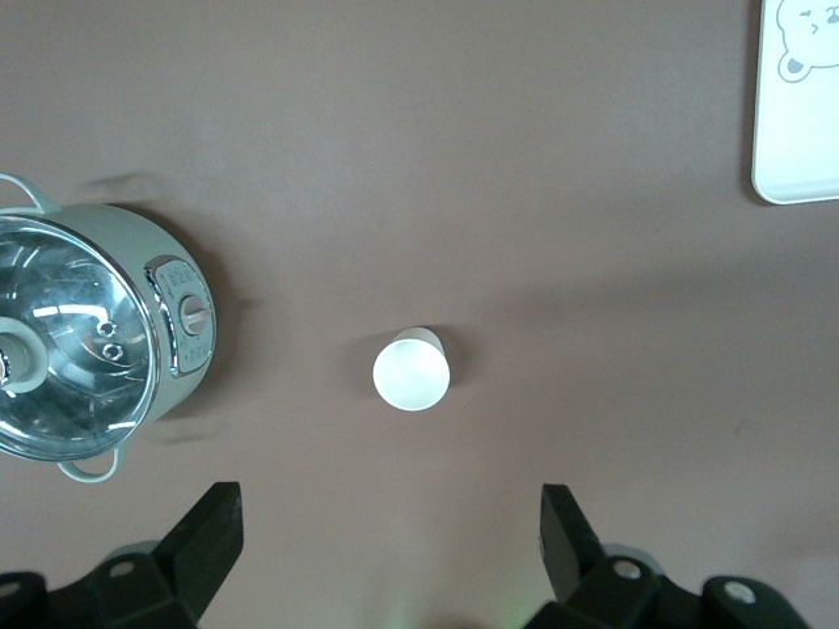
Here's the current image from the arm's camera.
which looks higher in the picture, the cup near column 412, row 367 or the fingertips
The cup near column 412, row 367.
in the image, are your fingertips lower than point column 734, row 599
No.
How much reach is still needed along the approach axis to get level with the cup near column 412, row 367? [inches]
13.5 in.
